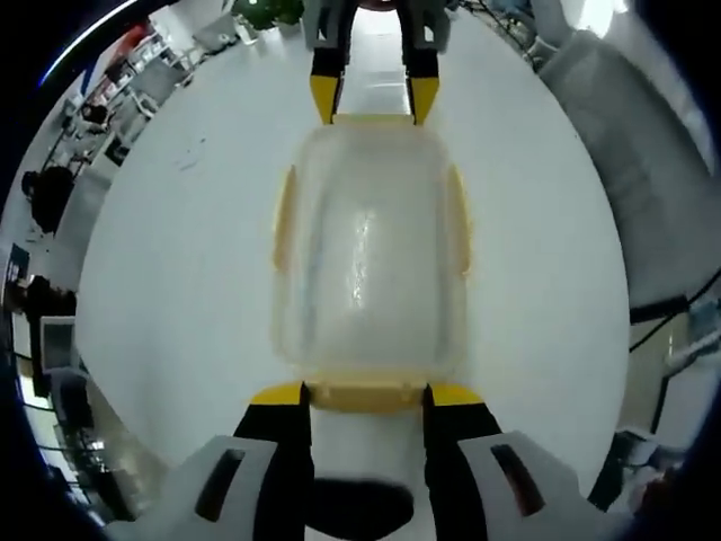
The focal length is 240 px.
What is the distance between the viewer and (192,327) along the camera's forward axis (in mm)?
196

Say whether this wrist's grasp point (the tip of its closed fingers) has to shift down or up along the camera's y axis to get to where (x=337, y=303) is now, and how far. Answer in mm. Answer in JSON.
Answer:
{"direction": "up", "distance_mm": 26}

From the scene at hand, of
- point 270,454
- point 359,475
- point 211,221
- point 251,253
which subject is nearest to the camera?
point 270,454

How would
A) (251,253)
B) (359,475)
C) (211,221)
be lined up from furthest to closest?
(211,221)
(251,253)
(359,475)

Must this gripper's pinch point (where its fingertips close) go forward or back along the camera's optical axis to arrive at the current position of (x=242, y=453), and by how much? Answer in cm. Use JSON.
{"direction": "back", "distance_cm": 7.7}

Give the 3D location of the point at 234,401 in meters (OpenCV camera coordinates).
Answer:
(-0.119, 0.118, 0.169)

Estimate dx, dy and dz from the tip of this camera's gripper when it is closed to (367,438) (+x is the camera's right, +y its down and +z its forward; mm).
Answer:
(3, 76, 25)

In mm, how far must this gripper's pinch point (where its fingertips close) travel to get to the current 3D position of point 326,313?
63

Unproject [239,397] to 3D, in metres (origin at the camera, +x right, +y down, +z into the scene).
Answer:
(-0.114, 0.112, 0.170)

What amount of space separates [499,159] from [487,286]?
136 mm

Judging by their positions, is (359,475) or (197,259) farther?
(197,259)

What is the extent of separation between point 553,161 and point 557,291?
155 millimetres

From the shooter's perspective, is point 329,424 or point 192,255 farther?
point 192,255

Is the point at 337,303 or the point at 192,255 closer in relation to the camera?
the point at 337,303

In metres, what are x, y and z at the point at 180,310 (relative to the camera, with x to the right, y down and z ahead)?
(-0.206, 0.044, 0.204)

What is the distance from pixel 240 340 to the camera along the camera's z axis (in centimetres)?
18.4

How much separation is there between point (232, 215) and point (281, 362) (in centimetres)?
16.1

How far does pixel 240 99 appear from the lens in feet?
1.029

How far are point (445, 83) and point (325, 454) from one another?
0.442 meters

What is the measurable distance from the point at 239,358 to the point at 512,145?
0.347 m

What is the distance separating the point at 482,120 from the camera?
8.51 inches

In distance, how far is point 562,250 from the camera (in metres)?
0.164

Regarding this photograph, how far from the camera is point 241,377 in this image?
0.575 feet

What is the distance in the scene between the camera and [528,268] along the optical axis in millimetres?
166

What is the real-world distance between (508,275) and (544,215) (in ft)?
0.256

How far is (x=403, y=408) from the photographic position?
10.9 cm

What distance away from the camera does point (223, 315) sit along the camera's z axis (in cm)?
19.4
